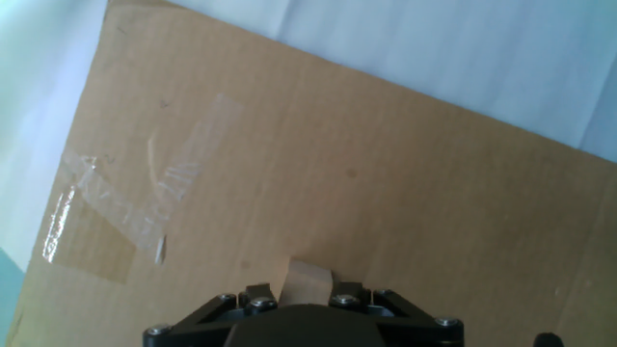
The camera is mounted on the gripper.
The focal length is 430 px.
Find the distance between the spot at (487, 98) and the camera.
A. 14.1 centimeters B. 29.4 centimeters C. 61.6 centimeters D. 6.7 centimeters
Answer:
B.
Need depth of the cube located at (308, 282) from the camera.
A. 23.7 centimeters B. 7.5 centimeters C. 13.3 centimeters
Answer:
A.
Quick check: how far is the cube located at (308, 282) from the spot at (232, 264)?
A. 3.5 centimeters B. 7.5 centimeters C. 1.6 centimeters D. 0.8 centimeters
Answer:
B.
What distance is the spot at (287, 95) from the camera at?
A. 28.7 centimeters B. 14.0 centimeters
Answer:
A.
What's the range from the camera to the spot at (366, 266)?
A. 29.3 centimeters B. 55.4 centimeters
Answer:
A.
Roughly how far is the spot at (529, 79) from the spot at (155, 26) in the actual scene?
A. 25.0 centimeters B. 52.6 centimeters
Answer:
A.
